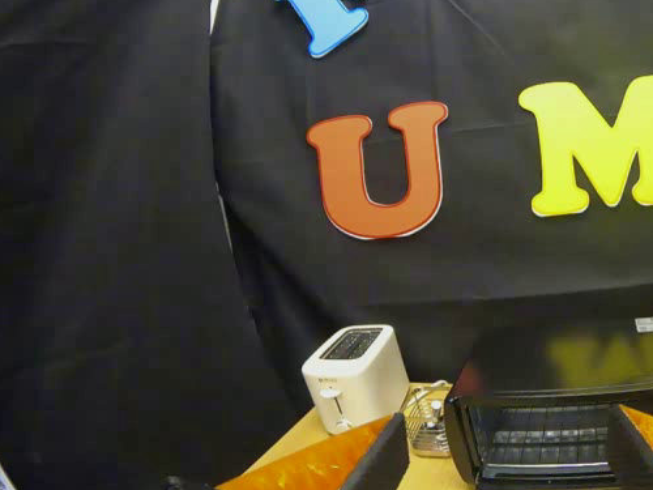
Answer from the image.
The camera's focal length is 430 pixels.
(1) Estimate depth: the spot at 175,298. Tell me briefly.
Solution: From where the picture was taken, the spot at 175,298 is about 84.7 centimetres away.
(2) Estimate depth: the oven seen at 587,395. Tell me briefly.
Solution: From where the picture was taken, the oven seen at 587,395 is about 32.7 centimetres away.
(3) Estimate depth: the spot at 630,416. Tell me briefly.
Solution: From where the picture was taken, the spot at 630,416 is about 10.4 centimetres away.
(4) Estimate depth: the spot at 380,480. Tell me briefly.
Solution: From where the picture was taken, the spot at 380,480 is about 11.6 centimetres away.
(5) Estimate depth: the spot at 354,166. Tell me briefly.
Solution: From where the picture was taken, the spot at 354,166 is about 85.5 centimetres away.
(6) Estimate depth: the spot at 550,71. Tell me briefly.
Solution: From where the picture was taken, the spot at 550,71 is about 64.0 centimetres away.
